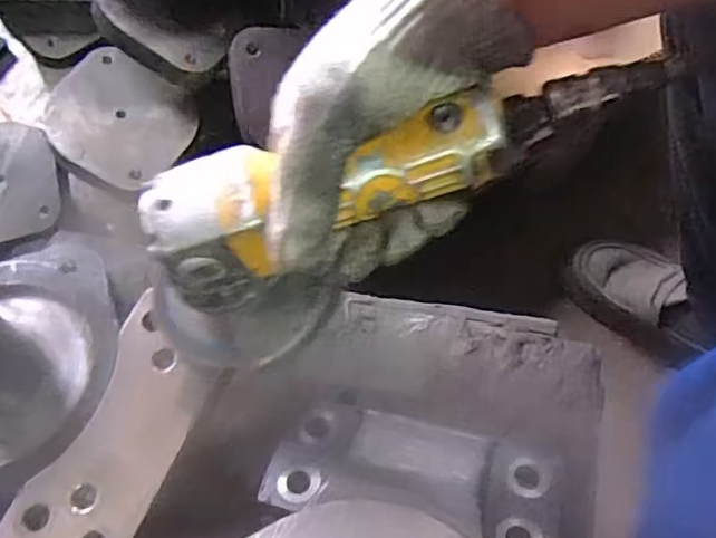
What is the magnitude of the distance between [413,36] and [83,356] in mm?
264

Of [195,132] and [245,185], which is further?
[195,132]

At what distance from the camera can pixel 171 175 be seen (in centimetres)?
31.0

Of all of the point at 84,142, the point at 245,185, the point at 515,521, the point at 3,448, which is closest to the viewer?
the point at 245,185

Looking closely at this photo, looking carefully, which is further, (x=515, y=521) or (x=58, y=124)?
(x=58, y=124)

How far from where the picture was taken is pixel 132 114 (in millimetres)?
641

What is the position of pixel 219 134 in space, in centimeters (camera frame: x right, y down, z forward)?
(-13.2, -12.8, 65.4)

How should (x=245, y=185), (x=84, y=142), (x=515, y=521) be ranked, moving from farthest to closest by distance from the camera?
(x=84, y=142), (x=515, y=521), (x=245, y=185)

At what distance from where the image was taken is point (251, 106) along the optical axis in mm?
611

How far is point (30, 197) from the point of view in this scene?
737mm

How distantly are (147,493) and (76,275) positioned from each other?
15.2 cm

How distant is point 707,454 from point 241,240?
352mm

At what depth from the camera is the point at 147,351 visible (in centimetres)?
36.7

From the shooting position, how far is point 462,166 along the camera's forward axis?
295 mm

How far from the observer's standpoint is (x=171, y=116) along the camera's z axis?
647mm

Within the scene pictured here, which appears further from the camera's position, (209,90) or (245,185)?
(209,90)

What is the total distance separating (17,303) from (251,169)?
8.21 inches

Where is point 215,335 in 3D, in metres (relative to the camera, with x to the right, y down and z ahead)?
(-0.073, 0.034, 0.352)

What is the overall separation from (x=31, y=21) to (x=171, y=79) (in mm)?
177

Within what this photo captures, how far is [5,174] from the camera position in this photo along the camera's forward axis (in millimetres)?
750

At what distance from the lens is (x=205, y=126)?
2.142 feet

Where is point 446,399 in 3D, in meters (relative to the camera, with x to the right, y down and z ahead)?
(0.050, 0.073, 0.388)

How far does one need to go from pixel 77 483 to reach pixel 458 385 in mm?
206
